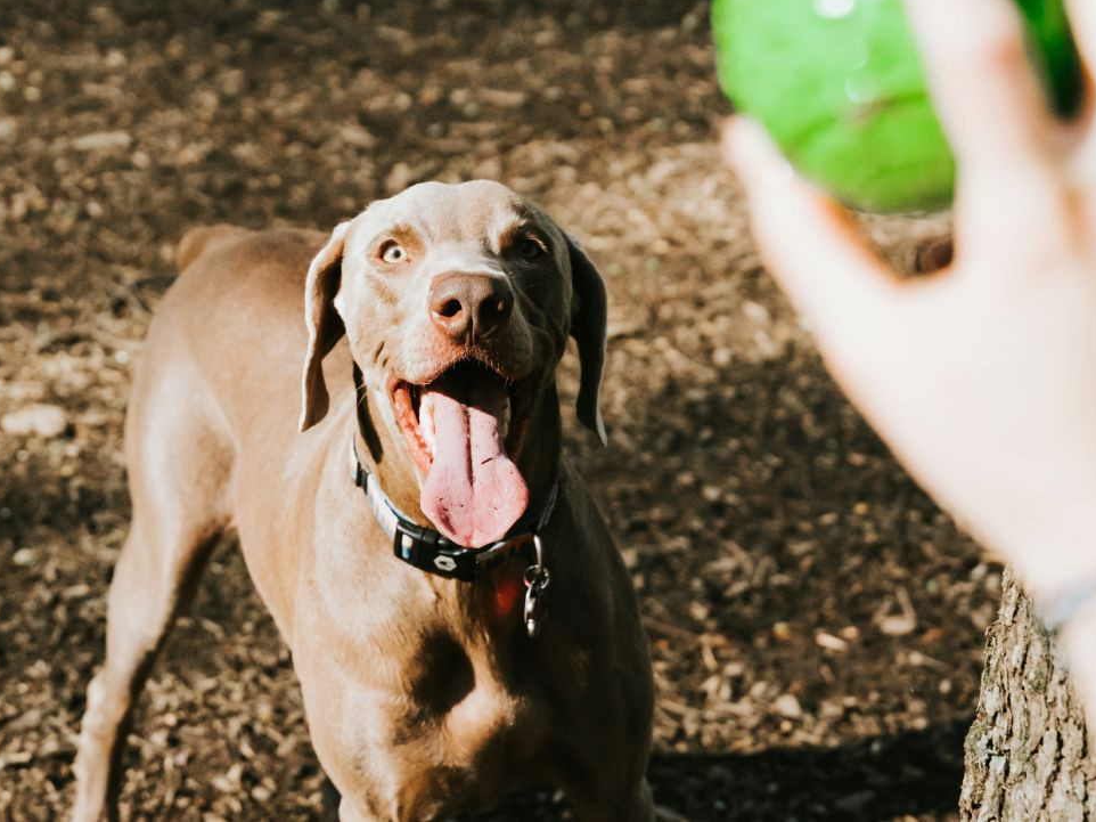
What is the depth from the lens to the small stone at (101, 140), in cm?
767.2
